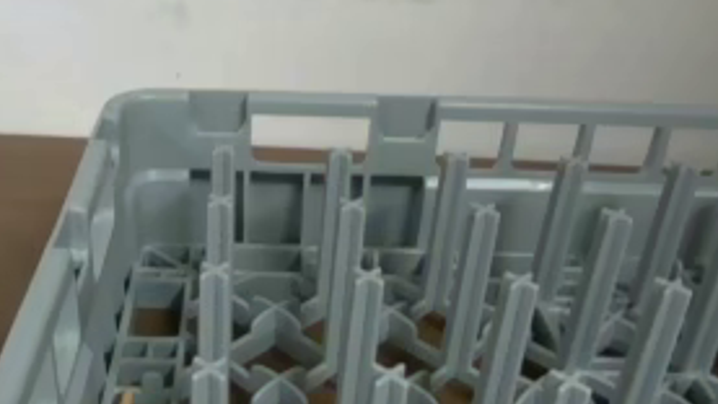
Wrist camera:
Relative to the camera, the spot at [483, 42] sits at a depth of 60.6 cm.
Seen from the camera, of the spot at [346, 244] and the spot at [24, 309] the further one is the spot at [346, 244].
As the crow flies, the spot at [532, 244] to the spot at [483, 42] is 18.9 cm.
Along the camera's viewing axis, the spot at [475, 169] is 47.4 cm out.
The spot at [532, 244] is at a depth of 47.2 cm.
